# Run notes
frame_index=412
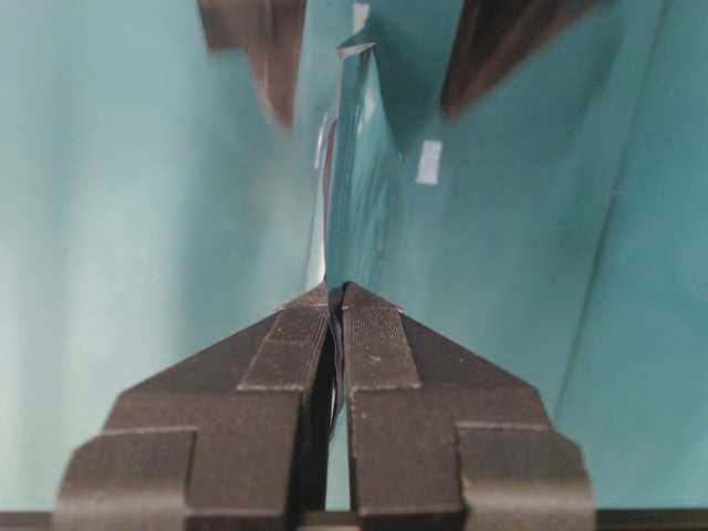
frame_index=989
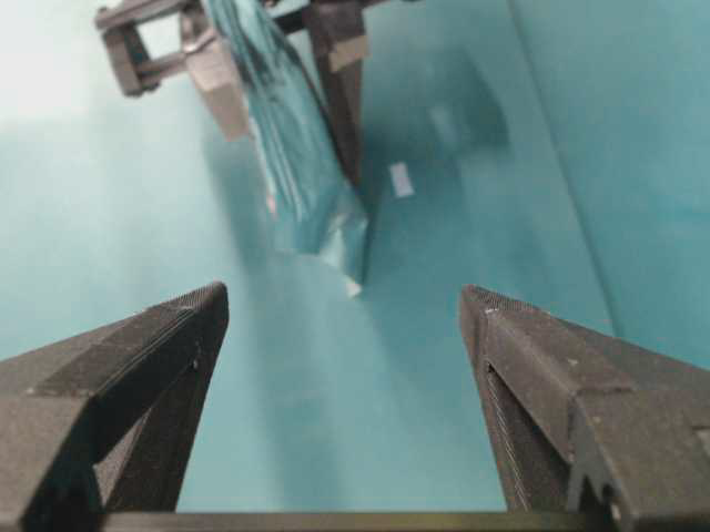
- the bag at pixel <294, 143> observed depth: 0.300 meters
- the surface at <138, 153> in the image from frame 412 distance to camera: 0.291 meters
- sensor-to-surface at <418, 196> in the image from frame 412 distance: 0.312 meters
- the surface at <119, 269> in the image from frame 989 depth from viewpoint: 0.393 meters
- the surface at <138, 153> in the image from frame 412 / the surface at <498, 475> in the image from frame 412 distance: 0.247 meters
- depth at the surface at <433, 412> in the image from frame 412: 0.084 meters
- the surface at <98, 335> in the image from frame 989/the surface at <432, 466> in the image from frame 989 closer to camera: The surface at <98, 335> in the image from frame 989
